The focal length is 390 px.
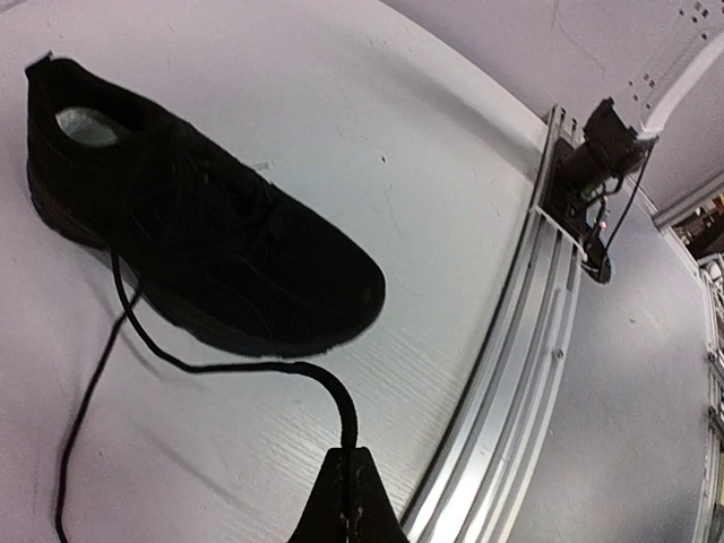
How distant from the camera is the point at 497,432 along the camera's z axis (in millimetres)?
278

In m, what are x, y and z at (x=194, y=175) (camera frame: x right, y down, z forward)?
(-0.083, -0.046, 0.187)

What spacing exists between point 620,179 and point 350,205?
35.5 centimetres

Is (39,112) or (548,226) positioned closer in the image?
(39,112)

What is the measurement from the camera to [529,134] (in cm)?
53.4

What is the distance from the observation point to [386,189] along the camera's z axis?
360 mm

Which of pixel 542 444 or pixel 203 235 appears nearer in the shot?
pixel 203 235

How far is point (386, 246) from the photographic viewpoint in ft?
1.085

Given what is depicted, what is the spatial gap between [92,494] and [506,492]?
11.74 inches

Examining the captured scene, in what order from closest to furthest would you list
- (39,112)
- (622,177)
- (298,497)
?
(39,112), (298,497), (622,177)

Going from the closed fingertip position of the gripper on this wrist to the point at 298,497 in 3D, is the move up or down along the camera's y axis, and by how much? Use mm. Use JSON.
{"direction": "down", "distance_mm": 99}

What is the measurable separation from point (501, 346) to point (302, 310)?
0.644ft

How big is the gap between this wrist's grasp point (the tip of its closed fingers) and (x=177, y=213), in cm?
15.5

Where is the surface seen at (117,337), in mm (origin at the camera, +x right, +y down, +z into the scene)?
(-155, 48, 218)

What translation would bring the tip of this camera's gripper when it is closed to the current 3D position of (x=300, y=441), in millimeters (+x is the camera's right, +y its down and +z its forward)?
(-35, 65, 141)

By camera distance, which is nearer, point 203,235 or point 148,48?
point 203,235

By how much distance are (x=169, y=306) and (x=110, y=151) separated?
0.101 meters

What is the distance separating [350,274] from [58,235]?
0.711 feet

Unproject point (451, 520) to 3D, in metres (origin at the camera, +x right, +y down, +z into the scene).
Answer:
(0.073, 0.187, 0.233)

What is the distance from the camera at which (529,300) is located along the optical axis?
13.98 inches

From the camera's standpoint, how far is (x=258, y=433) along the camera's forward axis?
228 millimetres

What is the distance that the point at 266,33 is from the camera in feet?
1.343

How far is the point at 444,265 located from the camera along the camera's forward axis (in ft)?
1.135

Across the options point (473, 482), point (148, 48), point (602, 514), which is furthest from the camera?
point (148, 48)

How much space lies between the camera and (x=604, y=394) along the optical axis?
343 millimetres

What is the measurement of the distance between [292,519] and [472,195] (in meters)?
0.356

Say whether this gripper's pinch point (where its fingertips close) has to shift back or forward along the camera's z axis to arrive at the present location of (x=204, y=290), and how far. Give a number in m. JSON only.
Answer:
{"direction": "forward", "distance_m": 0.114}
